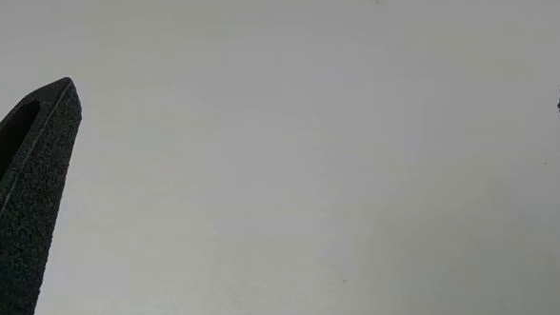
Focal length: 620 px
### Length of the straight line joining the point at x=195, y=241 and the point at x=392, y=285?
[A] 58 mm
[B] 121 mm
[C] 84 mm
C

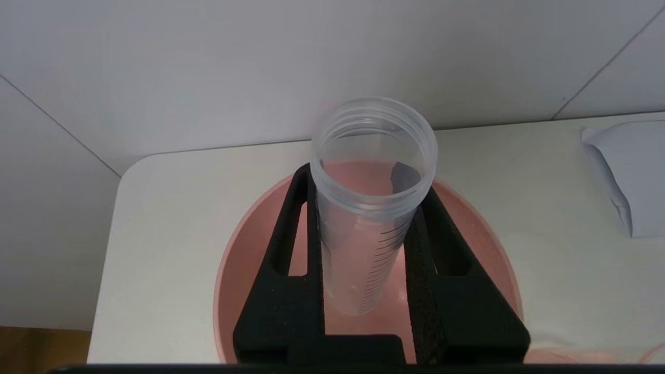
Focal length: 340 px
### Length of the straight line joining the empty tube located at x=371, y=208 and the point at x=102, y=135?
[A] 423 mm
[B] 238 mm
B

